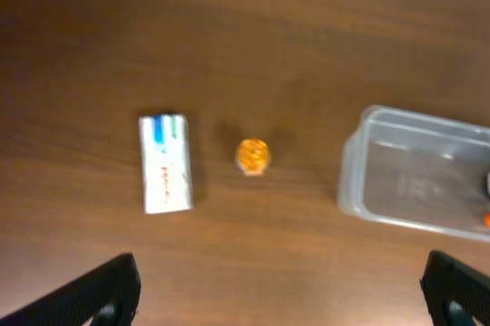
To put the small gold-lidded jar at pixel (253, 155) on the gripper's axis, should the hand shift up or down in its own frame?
Down.

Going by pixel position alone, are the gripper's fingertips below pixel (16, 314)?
No.

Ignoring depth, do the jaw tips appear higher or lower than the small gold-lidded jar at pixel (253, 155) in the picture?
Lower.

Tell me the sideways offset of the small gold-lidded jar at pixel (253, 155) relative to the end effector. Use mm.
38 mm left.

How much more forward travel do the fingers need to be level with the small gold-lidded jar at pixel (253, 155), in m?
~0.257 m.

